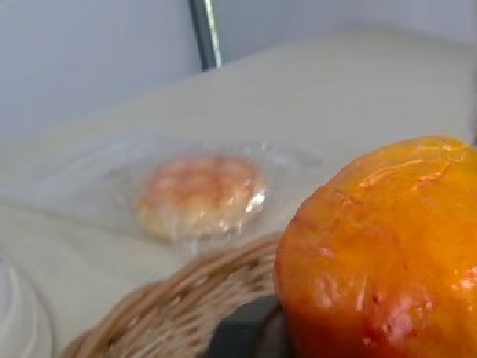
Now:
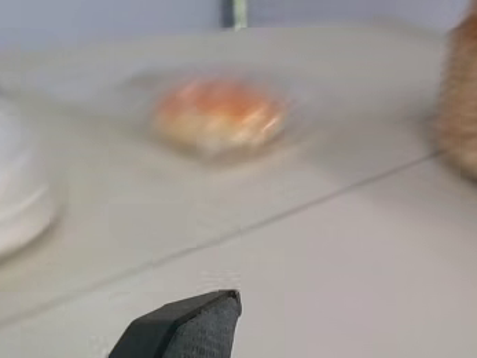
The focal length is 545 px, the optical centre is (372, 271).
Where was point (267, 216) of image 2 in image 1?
hidden
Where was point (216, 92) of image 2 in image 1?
[193, 178]
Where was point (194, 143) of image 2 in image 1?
[180, 235]
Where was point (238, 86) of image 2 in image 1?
[214, 165]
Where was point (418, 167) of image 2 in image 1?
hidden
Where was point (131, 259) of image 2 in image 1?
out of view
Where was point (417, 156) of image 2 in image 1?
hidden
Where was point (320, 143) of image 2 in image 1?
hidden
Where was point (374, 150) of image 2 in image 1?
hidden
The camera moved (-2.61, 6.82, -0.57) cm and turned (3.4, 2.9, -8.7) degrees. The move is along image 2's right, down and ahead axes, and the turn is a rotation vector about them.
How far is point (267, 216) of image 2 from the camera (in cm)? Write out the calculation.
Same point in image 1: hidden, so can't triangulate
Depth ≈ 33.1 cm
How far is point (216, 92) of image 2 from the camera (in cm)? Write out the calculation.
Same point in image 1: (193, 178)
Lens distortion: small
With the camera's turn undone = (193, 178) rotated by (-3.4, -2.9, 8.7) degrees = (178, 181)
Disparity in y = 181 - 92 = 89 px
Pixels from centre = 181 - 271 = -90 px
Depth = (focal length * move down - pixels from centre * move ahead) / disparity = (545 * 6.82 - (-90) * (-0.57)) / 89 = (3716.9 - 51.3) / 89 = 3665.6 / 89 = 41.2 cm
